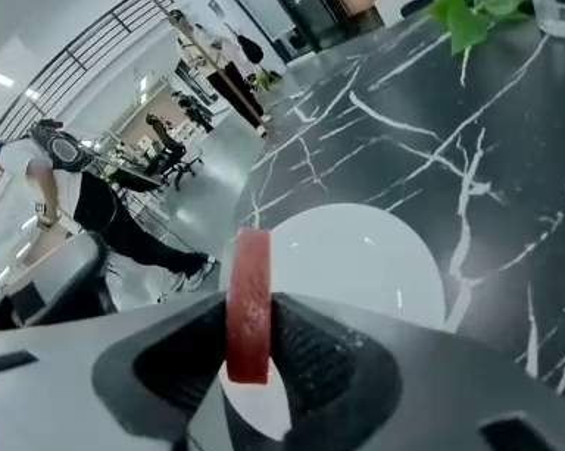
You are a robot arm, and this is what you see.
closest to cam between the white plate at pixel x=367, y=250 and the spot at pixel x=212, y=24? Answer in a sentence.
From the camera's viewpoint, the closer of the white plate at pixel x=367, y=250 and the spot at pixel x=212, y=24 is the white plate at pixel x=367, y=250.
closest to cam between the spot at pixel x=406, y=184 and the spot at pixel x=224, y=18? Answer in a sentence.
From the camera's viewpoint, the closer of the spot at pixel x=406, y=184 and the spot at pixel x=224, y=18 is the spot at pixel x=406, y=184.
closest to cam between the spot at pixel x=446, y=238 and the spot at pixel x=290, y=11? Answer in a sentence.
From the camera's viewpoint, the closer of the spot at pixel x=446, y=238 and the spot at pixel x=290, y=11 is the spot at pixel x=446, y=238.
